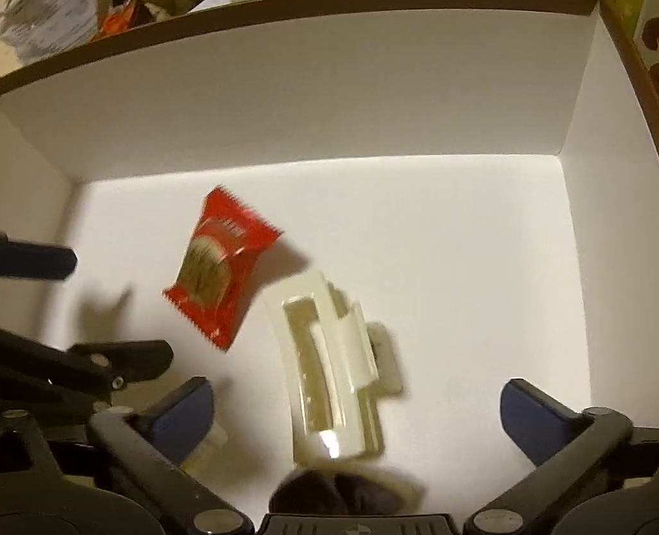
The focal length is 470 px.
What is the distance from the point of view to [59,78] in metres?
0.219

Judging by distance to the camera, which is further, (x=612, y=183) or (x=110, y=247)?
(x=110, y=247)

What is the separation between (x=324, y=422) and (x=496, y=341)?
92mm

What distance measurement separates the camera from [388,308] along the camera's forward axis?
23.7 centimetres

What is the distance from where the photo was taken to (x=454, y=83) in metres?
0.213

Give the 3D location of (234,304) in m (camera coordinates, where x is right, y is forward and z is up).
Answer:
(-0.049, 0.243, -0.019)

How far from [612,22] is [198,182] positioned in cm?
24.9

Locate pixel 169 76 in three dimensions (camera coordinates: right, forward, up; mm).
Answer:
(-83, 222, 98)

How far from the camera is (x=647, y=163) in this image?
135mm

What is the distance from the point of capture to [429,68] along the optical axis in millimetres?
207

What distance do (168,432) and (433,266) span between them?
0.169m

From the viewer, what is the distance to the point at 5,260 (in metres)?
0.195

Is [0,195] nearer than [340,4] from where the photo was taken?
No

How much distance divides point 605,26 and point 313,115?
15.3cm

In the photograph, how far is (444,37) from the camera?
0.188 m

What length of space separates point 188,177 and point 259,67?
10.9cm

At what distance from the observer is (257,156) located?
280 millimetres

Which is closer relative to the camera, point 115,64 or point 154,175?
point 115,64

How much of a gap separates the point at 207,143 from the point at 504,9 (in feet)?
0.594

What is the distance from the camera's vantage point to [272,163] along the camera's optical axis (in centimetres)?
28.6

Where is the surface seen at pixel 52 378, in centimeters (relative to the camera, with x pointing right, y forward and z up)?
(-9.1, 13.3, -3.6)

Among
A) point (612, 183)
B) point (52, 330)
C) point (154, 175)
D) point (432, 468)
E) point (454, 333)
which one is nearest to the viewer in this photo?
point (612, 183)

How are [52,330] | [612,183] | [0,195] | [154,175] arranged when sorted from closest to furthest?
[612,183]
[0,195]
[52,330]
[154,175]
